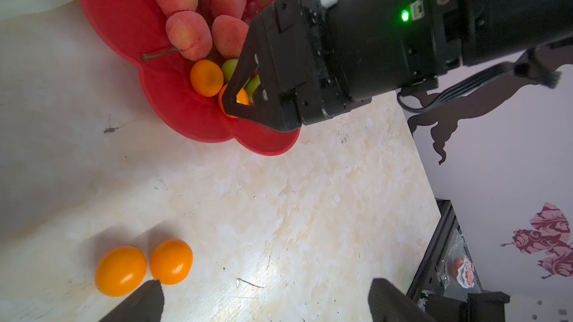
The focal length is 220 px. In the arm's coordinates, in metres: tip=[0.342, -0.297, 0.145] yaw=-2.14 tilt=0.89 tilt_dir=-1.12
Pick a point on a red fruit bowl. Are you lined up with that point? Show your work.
Red fruit bowl: pixel (125, 16)
Where the gripper would land if lowered straight down: (191, 264)
Offset right in the image ≈ -0.071 m
Offset up in the image ≈ 0.186 m
Image right, in the arm's axes = (cos(yaw), sin(yaw)) = (cos(-2.14), sin(-2.14)) = (-0.539, -0.842)
Image up, in the arm's axes = (-sin(yaw), cos(yaw)) = (0.842, -0.539)
Move = offset right × image right + offset up × image up = -0.071 × (-0.539, -0.842) + 0.186 × (0.842, -0.539) = (0.195, -0.040) m
Goal = tip + move = (0.342, -0.297) + (0.195, -0.040) = (0.537, -0.337) m
Distance to move = √(0.195² + (-0.040)²) = 0.199 m
Lined up (within 0.02 m)? 0.199 ≥ 0.02, so no
